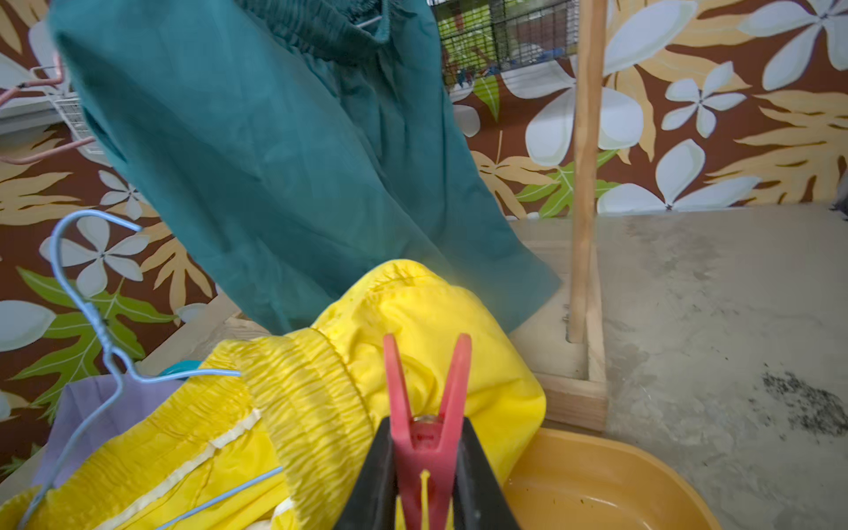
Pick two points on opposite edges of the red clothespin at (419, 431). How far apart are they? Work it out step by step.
True span: about 1.9 cm
Opposite edges: (391, 432), (461, 431)
Span in the image = sqrt((461 - 391)^2 + (432 - 431)^2) = 70 px
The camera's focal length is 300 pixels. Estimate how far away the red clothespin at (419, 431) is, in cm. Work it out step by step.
Depth = focal length * true span / span in the image = 300 * 1.9 / 70 = 8.1 cm
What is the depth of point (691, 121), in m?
0.47
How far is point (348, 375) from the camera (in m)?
0.17
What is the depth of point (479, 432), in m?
0.21
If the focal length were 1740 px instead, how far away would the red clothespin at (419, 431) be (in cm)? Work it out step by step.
Depth = focal length * true span / span in the image = 1740 * 1.9 / 70 = 47.2 cm
